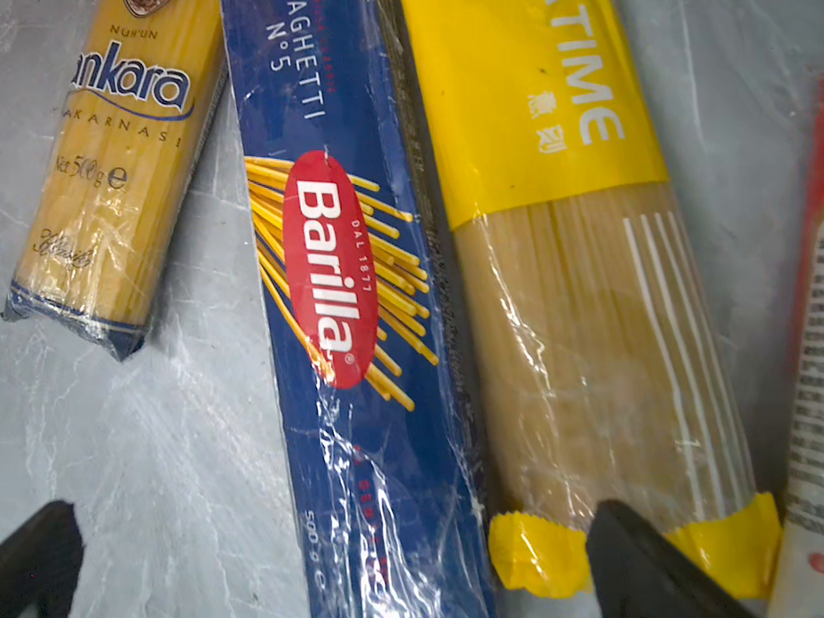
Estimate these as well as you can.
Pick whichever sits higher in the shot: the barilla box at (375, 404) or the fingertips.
the barilla box at (375, 404)

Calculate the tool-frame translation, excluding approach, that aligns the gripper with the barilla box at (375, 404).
1.4 cm to the right; 3.6 cm down

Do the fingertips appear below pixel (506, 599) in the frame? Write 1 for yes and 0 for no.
0

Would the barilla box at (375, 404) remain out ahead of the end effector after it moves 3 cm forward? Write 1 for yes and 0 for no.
1

